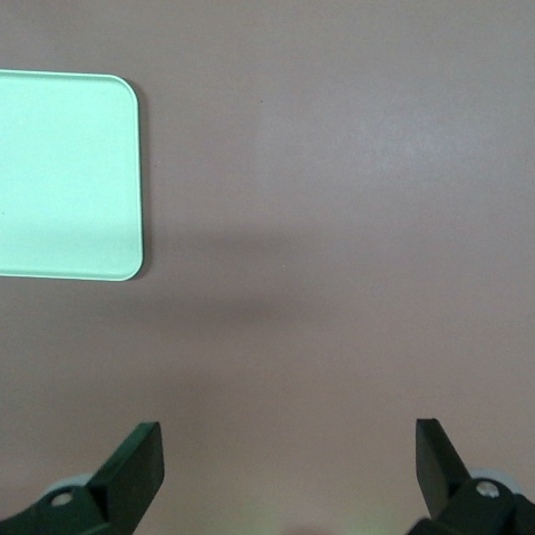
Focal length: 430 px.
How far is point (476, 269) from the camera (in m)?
0.59
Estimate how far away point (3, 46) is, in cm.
53.7
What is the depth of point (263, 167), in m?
0.56
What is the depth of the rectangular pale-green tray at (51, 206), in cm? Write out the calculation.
Actual span ≈ 26.7 cm
Opposite edges: (50, 73), (50, 276)
Apparent span = 276 - 73 = 203 px
Depth = focal length × actual span / apparent span = 430 × 26.7 / 203 = 56.6 cm
